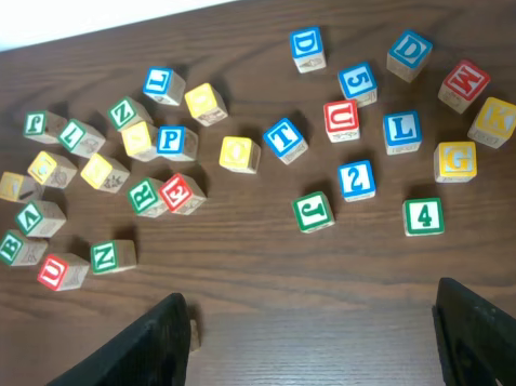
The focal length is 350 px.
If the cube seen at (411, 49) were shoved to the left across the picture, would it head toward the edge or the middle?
The middle.
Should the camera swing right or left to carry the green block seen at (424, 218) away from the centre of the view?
Left.
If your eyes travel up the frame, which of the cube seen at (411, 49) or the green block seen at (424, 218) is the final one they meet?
The cube.
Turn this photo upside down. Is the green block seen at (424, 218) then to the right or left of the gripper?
Left.
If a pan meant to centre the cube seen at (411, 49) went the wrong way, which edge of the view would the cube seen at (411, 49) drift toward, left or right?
Right.
